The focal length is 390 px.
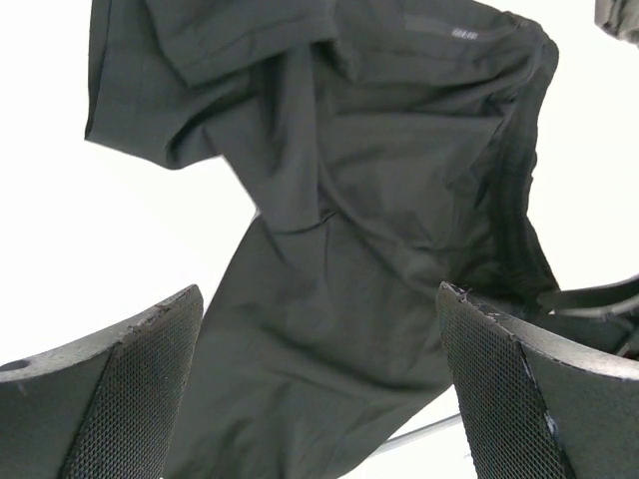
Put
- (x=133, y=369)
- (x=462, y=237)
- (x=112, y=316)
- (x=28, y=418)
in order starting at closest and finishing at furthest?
(x=28, y=418)
(x=133, y=369)
(x=112, y=316)
(x=462, y=237)

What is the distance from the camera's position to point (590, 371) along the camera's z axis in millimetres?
64

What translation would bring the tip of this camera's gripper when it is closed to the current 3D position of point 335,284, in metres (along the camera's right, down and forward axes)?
(0.017, 0.018, 0.193)

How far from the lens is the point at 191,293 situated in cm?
13.6

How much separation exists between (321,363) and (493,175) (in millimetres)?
275

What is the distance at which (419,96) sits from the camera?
367mm

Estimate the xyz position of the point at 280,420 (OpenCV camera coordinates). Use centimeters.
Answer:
(-3.4, 15.6, 34.5)

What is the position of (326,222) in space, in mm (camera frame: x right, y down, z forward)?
(7, -18, 324)

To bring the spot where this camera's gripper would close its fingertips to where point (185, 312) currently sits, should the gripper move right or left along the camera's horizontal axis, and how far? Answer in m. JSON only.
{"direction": "left", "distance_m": 0.042}

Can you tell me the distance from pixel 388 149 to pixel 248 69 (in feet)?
0.461

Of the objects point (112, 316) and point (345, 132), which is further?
point (345, 132)

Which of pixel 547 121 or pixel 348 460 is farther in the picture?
pixel 547 121

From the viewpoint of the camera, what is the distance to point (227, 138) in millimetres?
273

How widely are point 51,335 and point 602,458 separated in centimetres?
29.0

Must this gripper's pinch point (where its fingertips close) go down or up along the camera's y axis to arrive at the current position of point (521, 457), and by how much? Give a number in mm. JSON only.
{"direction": "down", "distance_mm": 29}

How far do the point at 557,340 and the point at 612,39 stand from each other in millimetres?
635

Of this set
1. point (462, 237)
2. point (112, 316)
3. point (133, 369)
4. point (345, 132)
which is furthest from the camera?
point (462, 237)

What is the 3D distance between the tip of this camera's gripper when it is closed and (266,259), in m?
0.168

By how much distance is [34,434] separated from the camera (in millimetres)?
63

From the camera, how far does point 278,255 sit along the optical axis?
1.038 ft

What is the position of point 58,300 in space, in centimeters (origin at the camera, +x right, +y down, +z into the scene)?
(-16.7, 3.7, 25.1)

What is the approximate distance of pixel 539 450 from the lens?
0.078 meters

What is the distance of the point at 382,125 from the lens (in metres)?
0.350

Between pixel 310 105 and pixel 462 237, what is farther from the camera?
pixel 462 237

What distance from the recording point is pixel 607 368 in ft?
0.220

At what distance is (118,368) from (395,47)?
35.1cm

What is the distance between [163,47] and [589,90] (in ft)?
1.785
